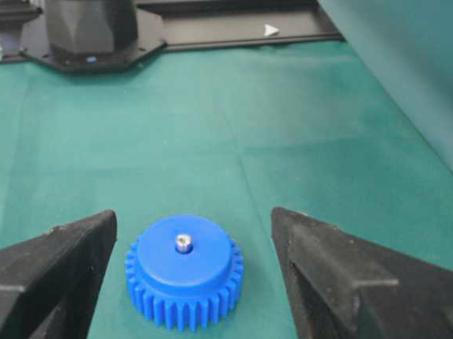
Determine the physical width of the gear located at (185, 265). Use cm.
8.9 cm
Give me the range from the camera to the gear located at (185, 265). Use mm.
377 mm
